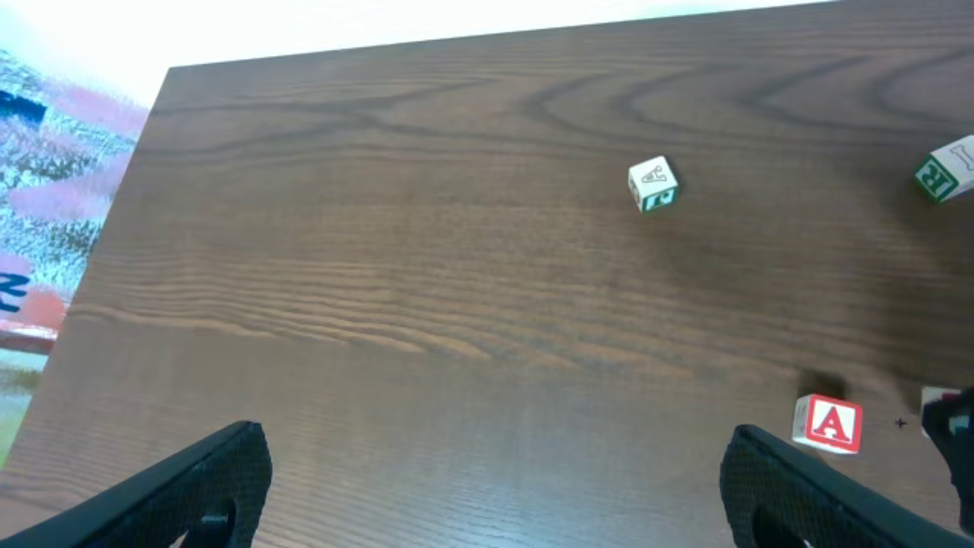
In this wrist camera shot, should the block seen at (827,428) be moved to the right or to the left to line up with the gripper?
left
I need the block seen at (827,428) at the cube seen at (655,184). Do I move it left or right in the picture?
left
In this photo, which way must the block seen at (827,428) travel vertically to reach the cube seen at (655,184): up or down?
up
